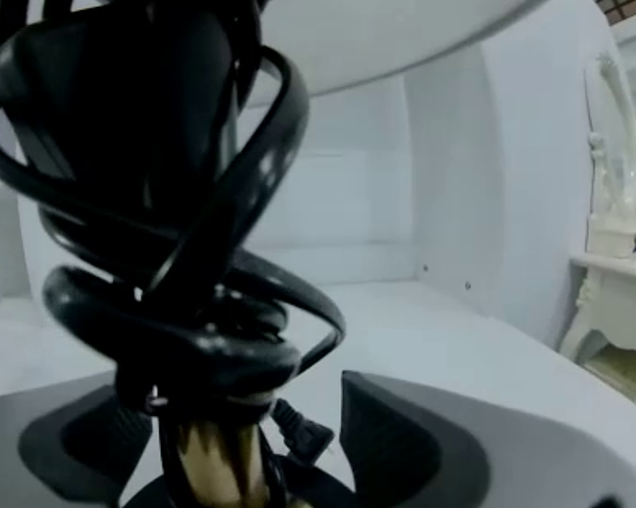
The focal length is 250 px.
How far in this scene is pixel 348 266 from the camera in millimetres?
553

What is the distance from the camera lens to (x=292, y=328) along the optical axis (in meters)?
0.338

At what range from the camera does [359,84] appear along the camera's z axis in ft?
1.678

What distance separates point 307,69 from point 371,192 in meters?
0.307

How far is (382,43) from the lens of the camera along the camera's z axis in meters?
0.450

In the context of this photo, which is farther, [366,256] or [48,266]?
[366,256]

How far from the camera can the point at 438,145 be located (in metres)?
0.464

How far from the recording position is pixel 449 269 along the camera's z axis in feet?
1.560

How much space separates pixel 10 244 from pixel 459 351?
0.885 metres

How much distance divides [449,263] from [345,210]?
9.16 inches

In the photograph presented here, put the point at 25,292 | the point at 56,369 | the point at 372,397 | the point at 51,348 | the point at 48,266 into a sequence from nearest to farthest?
the point at 372,397 < the point at 56,369 < the point at 51,348 < the point at 48,266 < the point at 25,292

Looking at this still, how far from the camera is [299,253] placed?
530 millimetres

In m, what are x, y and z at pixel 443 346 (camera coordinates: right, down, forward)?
(0.158, 0.111, 0.300)

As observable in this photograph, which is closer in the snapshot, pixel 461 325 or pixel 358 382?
pixel 358 382

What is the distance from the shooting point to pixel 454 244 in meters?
0.459

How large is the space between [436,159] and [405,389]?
0.493 metres

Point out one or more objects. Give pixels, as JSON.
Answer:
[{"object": "brass stem", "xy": [215, 487]}]

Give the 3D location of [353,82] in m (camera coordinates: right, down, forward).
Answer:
(0.099, -0.380, 0.508)
